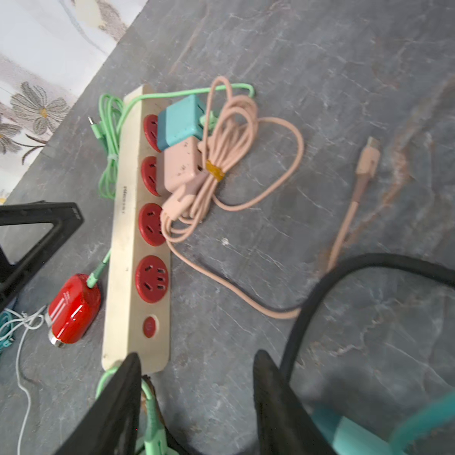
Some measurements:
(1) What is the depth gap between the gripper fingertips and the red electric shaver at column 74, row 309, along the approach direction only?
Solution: About 14.3cm along the axis.
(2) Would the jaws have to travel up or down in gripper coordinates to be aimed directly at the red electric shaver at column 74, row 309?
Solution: It's down in the gripper's frame.
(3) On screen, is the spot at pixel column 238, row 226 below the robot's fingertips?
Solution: No.
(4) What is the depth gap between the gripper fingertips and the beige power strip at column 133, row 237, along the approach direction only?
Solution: About 11.7cm along the axis.
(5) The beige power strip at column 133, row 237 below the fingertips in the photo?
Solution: No.
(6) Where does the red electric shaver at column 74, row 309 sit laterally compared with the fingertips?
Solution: Something like 12.7cm left.
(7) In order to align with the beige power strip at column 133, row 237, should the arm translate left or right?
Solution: For the beige power strip at column 133, row 237, it's left.
